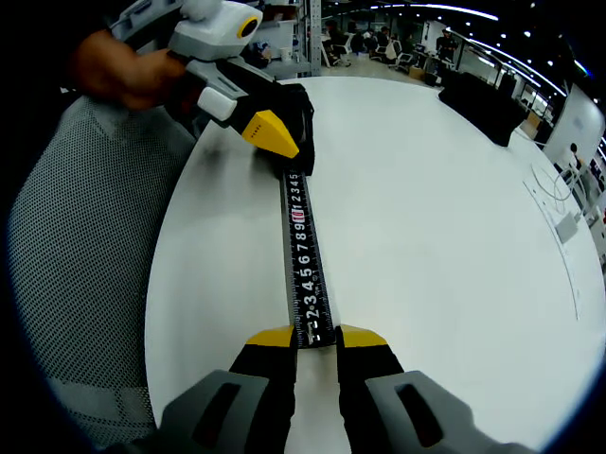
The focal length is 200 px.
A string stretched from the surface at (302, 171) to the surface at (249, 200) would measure 5.9 centimetres.
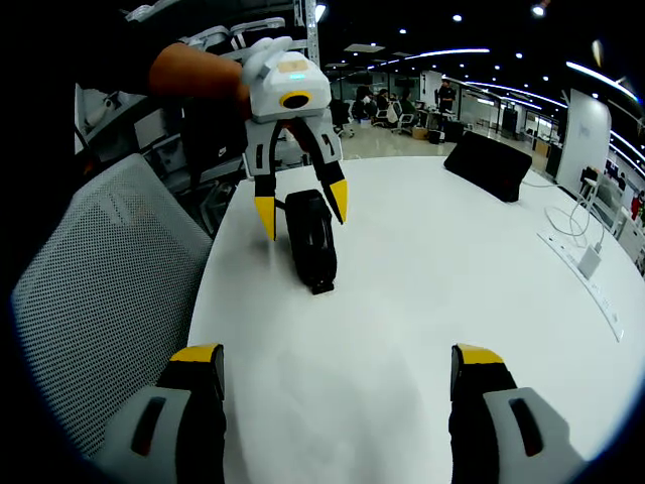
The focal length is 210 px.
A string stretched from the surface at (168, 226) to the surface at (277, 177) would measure 31.7 centimetres.
